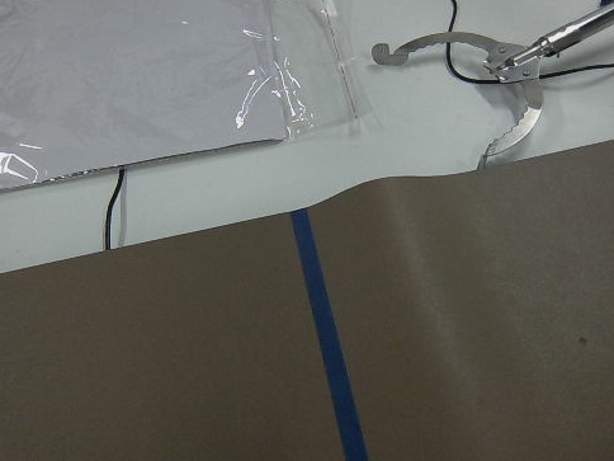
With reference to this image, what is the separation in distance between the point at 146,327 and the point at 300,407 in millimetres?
94

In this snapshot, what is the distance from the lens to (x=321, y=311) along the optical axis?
1.006 ft

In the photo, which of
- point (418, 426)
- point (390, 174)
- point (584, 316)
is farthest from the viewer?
point (390, 174)

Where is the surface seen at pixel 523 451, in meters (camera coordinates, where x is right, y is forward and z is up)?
(0.096, 0.257, -0.098)

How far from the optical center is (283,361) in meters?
0.294

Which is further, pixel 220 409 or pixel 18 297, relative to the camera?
pixel 18 297

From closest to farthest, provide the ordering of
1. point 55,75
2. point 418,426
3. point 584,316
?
point 418,426
point 584,316
point 55,75

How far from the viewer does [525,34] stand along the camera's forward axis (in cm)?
57.5

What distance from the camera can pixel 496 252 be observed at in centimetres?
31.7

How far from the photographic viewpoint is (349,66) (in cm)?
57.1

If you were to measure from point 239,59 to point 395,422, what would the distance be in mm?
419

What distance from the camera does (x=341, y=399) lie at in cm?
27.9

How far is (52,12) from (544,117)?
0.525 m

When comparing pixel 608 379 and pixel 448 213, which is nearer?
pixel 608 379

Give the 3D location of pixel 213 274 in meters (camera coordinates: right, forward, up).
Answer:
(-0.051, 0.327, -0.025)

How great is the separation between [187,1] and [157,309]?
1.428 ft

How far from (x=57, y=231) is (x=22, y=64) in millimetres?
226

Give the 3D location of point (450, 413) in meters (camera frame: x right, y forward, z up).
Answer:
(0.067, 0.270, -0.085)

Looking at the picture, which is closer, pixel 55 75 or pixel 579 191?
pixel 579 191

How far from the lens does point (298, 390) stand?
0.284 metres

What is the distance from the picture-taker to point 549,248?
31.5 centimetres

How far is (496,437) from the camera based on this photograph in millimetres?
262

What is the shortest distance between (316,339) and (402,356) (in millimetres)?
44
